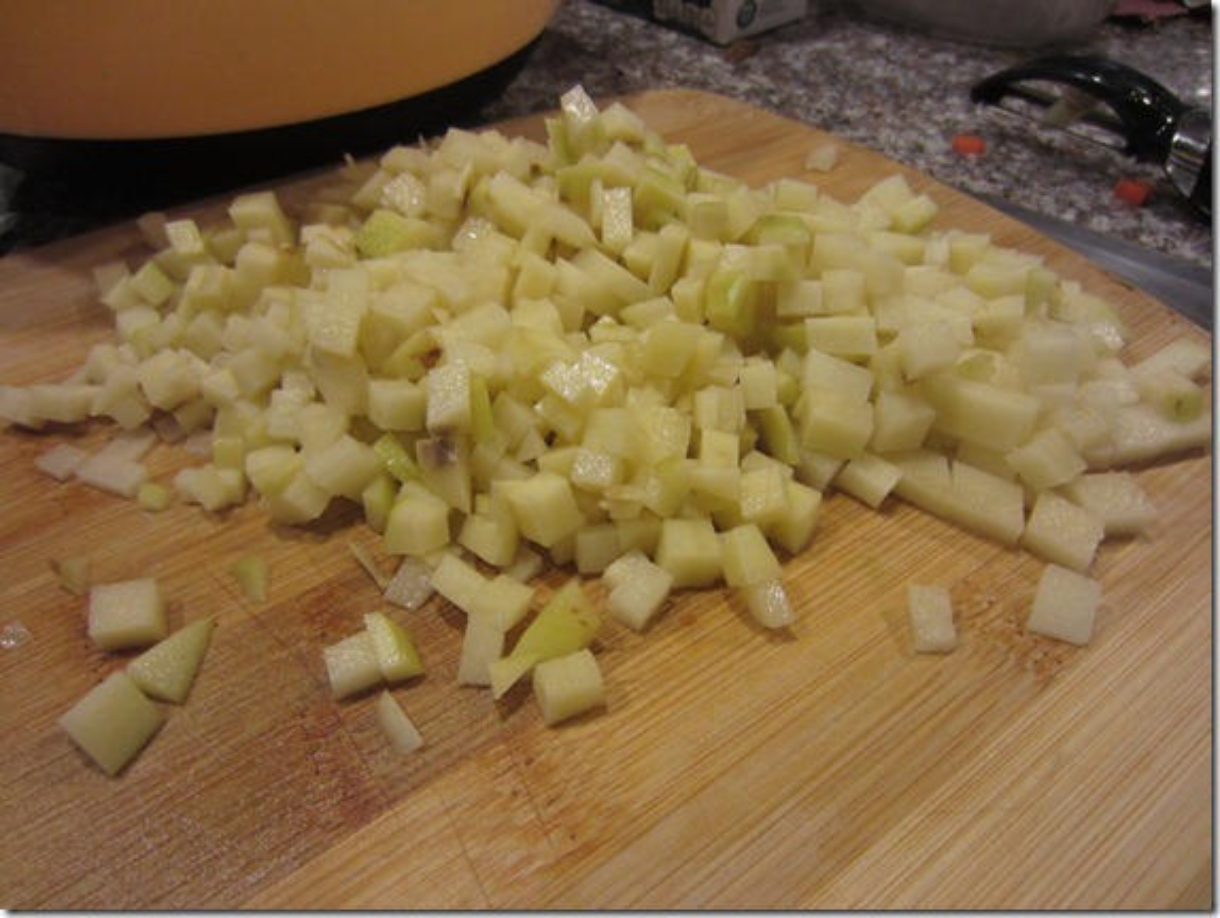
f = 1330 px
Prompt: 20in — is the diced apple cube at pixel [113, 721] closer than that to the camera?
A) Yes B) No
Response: A) Yes

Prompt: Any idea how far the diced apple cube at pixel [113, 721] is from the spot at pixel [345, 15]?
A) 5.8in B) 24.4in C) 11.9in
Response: A) 5.8in

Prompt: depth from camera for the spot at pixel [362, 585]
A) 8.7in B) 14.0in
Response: A) 8.7in

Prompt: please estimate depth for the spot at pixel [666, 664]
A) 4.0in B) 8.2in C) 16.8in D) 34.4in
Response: B) 8.2in

